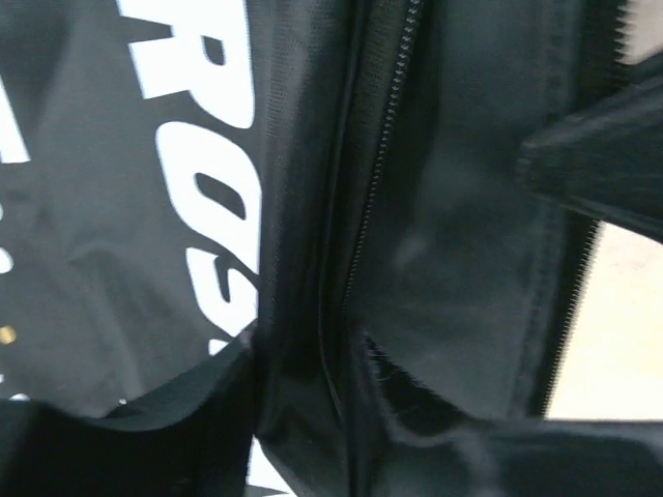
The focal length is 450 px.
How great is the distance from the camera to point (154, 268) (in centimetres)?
17.6

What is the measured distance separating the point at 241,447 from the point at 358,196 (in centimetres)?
8.2

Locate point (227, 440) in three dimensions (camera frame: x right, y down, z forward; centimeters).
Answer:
(-1.7, 3.2, 7.4)

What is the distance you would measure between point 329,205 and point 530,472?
11.4 centimetres

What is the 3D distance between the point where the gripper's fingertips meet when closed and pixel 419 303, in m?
0.045

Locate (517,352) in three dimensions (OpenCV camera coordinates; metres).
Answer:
(0.073, 0.041, 0.173)

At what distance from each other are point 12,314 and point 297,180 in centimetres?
17.1

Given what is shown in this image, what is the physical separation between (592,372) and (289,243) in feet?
0.478

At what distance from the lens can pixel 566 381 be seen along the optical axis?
192 mm

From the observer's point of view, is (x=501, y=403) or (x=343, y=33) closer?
(x=343, y=33)

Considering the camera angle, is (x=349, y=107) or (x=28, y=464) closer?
(x=28, y=464)

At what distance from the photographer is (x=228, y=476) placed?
7.9 cm

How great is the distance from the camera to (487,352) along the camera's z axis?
17.3 centimetres

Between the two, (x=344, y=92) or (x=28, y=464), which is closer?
(x=28, y=464)

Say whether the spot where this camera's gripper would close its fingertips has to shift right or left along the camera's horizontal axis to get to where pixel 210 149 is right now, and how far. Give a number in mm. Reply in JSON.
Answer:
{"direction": "left", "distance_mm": 34}

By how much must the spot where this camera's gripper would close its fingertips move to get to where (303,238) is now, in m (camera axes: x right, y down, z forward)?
(-0.002, -0.029, -0.011)

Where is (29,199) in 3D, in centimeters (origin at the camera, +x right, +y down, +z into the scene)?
(-13.0, -2.1, 19.2)

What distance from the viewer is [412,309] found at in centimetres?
16.9

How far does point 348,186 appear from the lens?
0.460 feet

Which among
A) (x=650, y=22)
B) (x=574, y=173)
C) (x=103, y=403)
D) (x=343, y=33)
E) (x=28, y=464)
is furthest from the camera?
(x=103, y=403)

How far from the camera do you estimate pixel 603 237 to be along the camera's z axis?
0.561 ft

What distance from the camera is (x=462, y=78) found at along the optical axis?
0.485 feet

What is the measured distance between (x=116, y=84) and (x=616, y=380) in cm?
23.0

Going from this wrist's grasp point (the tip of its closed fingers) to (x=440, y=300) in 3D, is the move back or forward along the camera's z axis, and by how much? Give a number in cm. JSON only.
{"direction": "forward", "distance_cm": 2.1}

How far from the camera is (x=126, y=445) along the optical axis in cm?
4.4

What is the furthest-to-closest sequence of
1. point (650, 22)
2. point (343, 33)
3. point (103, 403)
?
point (103, 403) > point (650, 22) > point (343, 33)

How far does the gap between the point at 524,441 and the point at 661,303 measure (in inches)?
7.31
